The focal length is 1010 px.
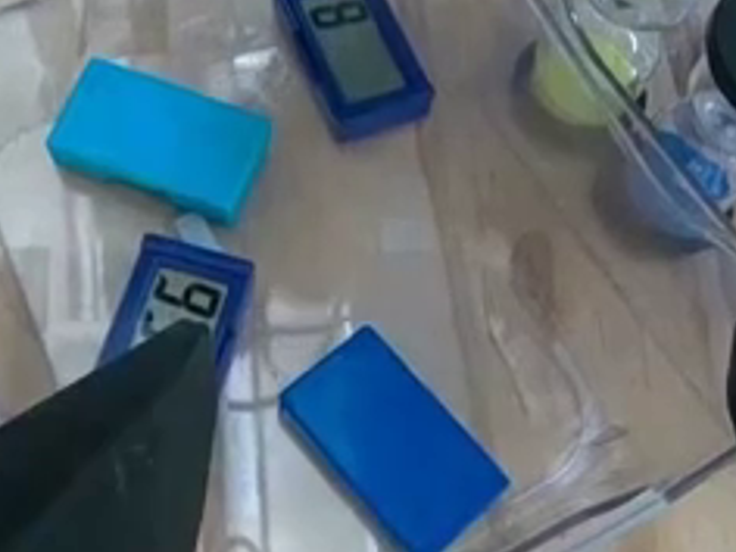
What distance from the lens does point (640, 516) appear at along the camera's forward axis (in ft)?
0.68

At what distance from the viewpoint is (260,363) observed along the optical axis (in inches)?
12.36

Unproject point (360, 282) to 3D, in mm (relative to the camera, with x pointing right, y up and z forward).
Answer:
(-2, -1, 327)

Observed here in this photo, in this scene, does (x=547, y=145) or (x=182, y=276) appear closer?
(x=182, y=276)

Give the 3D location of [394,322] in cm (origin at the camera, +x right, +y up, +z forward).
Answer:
(0.9, -1.4, 32.3)

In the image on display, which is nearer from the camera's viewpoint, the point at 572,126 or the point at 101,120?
the point at 101,120

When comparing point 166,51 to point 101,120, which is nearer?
point 101,120

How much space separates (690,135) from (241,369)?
0.496 ft

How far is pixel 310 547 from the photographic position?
0.30 metres

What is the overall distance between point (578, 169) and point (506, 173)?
1.02 inches

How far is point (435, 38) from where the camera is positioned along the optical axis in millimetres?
363

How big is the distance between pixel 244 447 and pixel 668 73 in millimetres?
166

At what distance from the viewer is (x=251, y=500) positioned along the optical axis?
0.30 m

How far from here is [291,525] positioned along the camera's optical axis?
11.73 inches

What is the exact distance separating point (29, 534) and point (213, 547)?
238 mm

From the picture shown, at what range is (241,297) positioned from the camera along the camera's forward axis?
0.997 feet

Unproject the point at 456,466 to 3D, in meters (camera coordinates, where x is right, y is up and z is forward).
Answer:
(0.025, -0.053, 0.290)

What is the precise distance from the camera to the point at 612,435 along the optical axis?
31.7 cm

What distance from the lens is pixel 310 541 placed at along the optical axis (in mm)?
297

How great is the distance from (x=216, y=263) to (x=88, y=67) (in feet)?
0.27

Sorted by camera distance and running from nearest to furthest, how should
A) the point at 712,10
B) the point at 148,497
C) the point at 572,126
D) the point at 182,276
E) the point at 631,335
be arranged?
the point at 148,497, the point at 712,10, the point at 182,276, the point at 631,335, the point at 572,126

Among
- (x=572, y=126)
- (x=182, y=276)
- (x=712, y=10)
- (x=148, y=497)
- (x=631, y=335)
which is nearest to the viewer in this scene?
(x=148, y=497)

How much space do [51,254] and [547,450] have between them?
0.543ft
